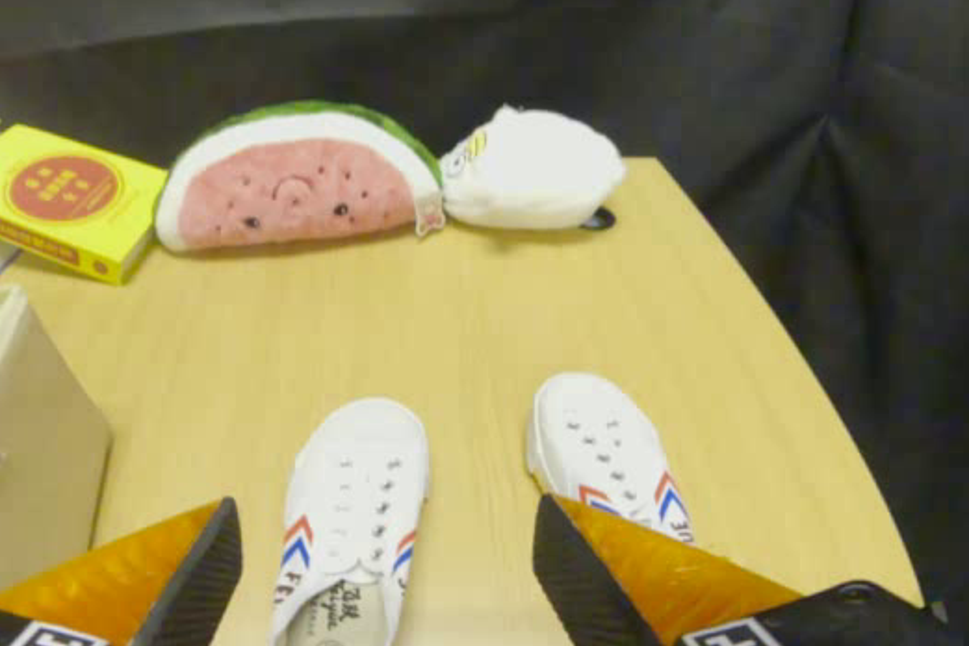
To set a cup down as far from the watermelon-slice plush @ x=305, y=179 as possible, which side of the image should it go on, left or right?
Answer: Right.
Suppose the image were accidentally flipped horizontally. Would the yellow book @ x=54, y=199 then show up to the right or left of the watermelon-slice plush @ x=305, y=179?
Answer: Right.
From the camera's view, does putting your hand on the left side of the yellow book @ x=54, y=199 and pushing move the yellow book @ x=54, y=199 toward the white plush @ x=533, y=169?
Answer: Yes.
